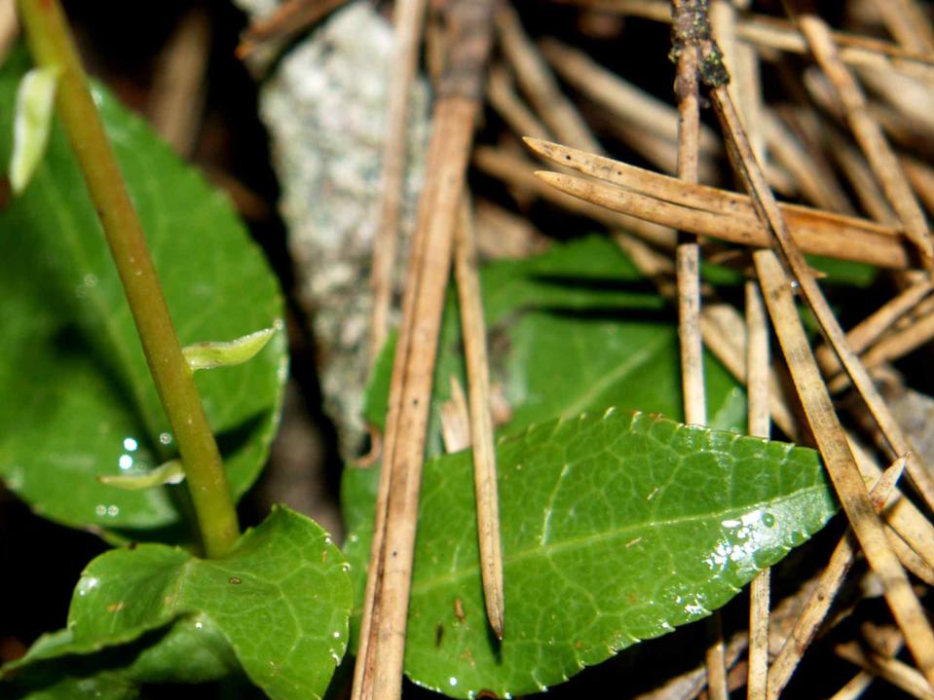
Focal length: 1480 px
[INFO] straight-line distance the brown pine needle @ (772, 694) to the green leaf @ (595, 542) (cm): 1.3
[INFO] the leaf midrib @ (594, 539) depth from viewpoint (cm): 8.6
[INFO] range to the green leaf @ (595, 542) (cm): 8.6
[INFO] Distance (the spot at (173, 202), the leaf midrib @ (594, 539)) (cm): 3.9
